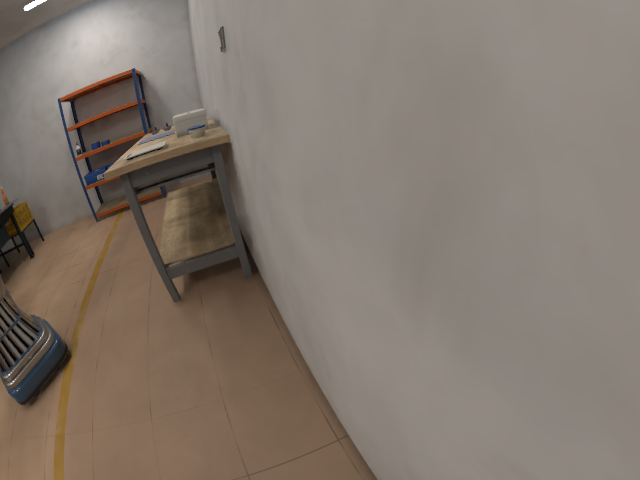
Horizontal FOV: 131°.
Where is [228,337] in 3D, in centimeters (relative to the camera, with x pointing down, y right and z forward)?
(47.5, -44.6, 126.2)

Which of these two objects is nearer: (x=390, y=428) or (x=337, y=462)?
(x=390, y=428)

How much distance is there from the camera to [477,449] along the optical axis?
0.681ft

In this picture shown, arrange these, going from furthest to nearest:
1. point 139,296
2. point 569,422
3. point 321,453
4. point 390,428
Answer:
point 139,296
point 321,453
point 390,428
point 569,422

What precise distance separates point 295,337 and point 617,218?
1187 mm

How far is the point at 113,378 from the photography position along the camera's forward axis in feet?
3.333

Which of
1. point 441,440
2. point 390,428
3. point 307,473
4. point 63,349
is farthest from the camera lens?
point 63,349

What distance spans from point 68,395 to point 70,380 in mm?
103

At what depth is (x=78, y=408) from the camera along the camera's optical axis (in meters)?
0.831

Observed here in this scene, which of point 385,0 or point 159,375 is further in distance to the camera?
point 159,375

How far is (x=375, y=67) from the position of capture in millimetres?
204

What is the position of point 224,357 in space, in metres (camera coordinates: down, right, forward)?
(0.540, -0.439, 1.161)

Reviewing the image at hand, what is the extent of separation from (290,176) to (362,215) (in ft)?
0.804

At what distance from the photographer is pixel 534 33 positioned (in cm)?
8.2

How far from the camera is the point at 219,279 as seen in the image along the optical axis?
1.648 meters

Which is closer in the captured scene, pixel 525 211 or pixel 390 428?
pixel 525 211

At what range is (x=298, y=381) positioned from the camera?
1045mm

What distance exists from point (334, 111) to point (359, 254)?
0.575 ft

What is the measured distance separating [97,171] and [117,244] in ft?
3.712

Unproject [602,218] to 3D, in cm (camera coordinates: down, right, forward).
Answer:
(-1.0, 13.5, 8.5)

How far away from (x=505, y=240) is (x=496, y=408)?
0.154m

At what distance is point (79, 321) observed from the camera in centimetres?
133.5

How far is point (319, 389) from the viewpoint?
39.66 inches
